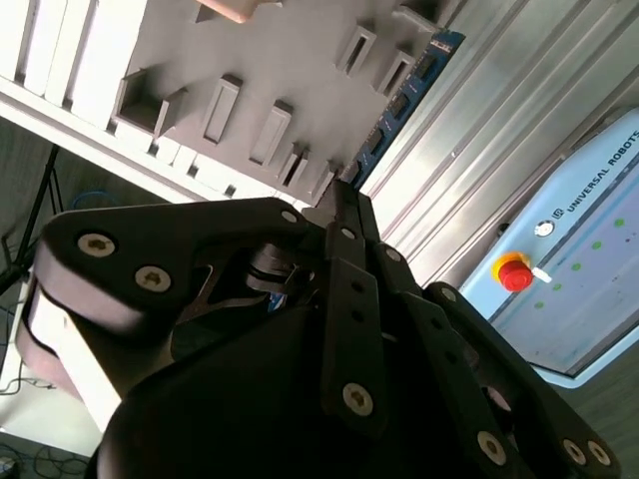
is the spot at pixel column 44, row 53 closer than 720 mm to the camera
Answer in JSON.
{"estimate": true}

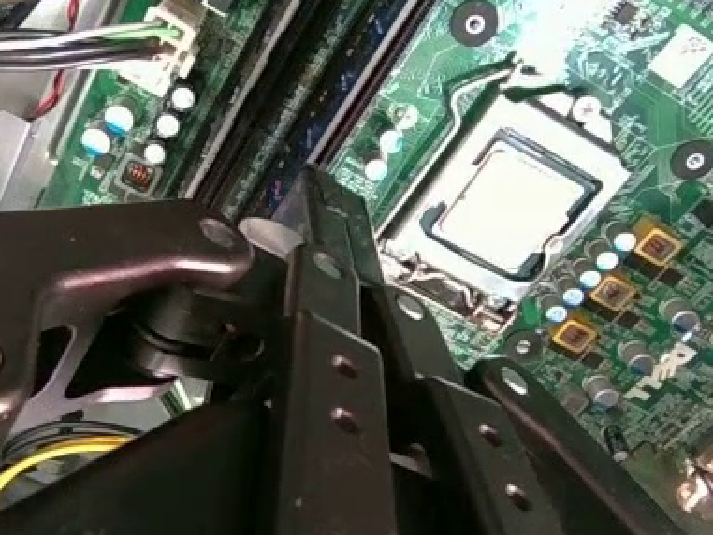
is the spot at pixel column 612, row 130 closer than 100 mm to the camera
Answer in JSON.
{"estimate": false}

